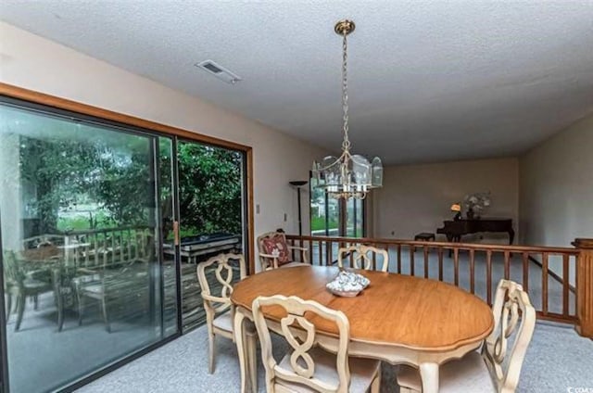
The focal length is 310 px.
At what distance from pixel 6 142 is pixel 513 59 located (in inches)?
140

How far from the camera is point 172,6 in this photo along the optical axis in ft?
5.61

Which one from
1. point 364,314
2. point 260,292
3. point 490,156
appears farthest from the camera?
point 490,156

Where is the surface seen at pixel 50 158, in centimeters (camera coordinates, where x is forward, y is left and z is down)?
(219, 172, -26)

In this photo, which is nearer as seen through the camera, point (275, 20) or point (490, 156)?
point (275, 20)

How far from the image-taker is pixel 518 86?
9.68 ft

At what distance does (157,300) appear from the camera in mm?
2945

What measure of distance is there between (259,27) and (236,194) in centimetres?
240

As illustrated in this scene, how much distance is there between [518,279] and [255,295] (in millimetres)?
4843

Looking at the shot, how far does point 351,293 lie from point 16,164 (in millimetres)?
2292

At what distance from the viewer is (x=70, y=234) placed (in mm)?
2311

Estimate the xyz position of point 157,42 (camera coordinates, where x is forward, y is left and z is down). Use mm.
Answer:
(2105, 930, -1036)

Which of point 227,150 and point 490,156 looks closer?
point 227,150

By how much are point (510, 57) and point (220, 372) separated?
3.24 m

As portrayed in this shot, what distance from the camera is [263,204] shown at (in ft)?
14.4

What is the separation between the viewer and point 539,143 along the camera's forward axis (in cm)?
591

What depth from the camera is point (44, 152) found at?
2160mm

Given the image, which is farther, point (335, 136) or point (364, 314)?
point (335, 136)

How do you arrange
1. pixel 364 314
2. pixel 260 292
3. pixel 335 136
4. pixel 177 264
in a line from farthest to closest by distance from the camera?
pixel 335 136 → pixel 177 264 → pixel 260 292 → pixel 364 314

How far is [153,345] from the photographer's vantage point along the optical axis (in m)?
2.83

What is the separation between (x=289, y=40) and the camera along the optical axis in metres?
2.08

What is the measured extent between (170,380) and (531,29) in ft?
11.2

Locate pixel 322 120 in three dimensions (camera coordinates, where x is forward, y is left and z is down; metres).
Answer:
(4.16, -0.35, -1.01)
